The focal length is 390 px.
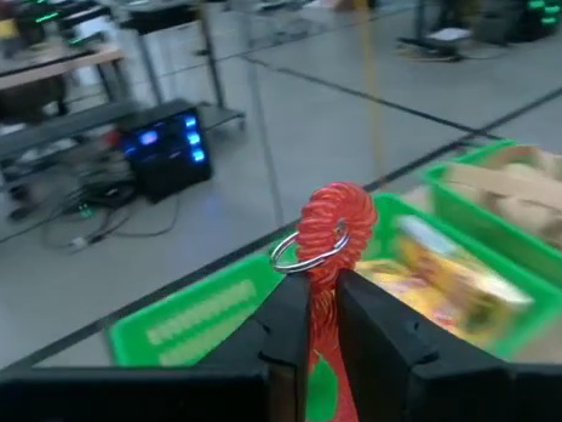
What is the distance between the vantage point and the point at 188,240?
192.8 centimetres

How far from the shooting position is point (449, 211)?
0.325 metres

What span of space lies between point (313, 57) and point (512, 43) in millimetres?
1988

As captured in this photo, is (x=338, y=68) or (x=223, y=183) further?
(x=338, y=68)

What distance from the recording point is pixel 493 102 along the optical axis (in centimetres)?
280.3

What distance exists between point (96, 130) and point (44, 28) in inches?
22.98

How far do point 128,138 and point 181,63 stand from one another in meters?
1.424

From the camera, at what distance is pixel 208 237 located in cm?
193.6

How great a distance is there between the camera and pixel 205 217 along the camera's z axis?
207.6 cm

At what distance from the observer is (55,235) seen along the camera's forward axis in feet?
6.901

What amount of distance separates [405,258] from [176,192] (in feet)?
7.110

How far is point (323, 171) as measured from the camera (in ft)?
7.538

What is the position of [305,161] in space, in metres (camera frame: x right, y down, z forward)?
(0.153, -0.302, 2.418)

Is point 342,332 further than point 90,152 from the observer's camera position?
No

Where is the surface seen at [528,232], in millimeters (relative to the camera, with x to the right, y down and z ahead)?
(181, 15, 282)

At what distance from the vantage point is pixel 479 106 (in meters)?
2.776

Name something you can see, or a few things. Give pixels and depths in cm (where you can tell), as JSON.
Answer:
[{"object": "red spiral coil", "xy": [332, 233], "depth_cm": 10.6}, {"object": "metal ring", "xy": [303, 252]}]
